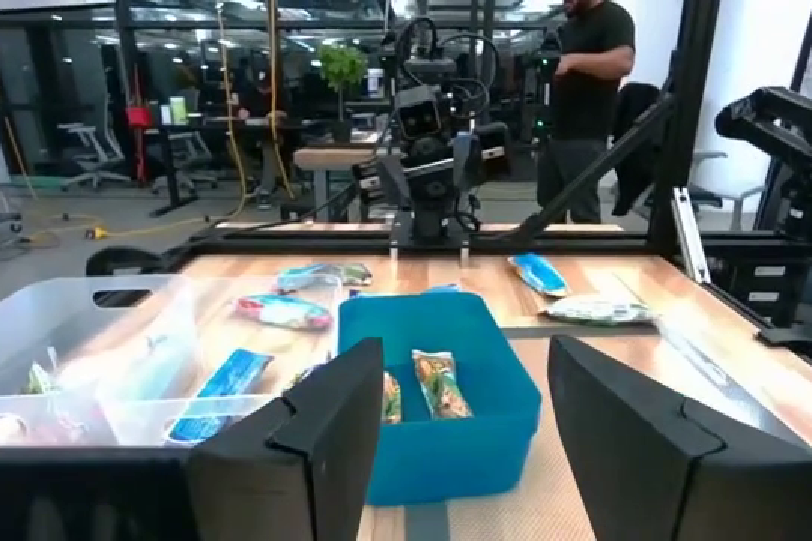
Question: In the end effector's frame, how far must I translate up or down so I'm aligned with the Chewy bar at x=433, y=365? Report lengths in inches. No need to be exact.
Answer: Go 6 inches down.

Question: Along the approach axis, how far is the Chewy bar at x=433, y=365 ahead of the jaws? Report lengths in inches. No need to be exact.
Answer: About 10 inches along the axis.

